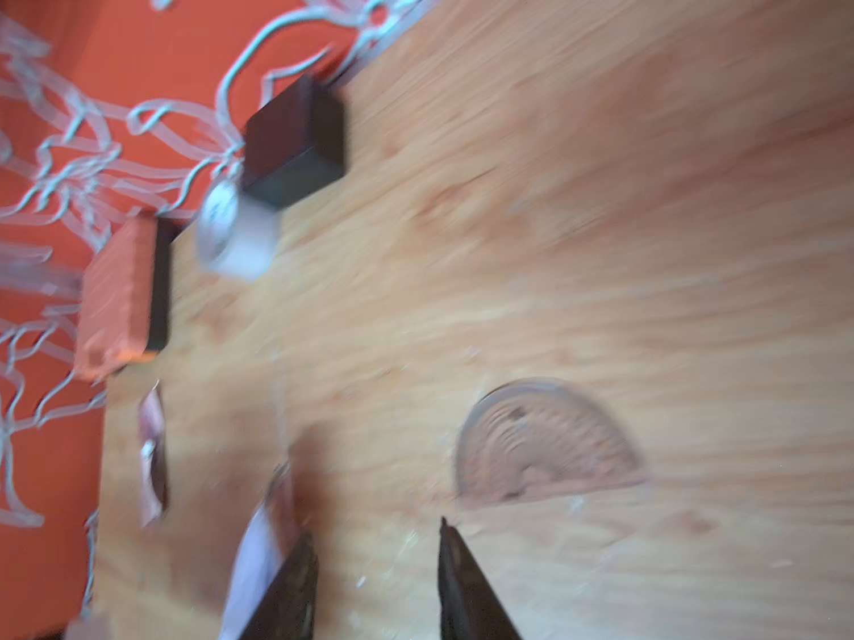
### what's the side-to-side gap from the fingers to the brown half-round protractor located at (548, 448)
(Unit: cm)
Right: 8.9 centimetres

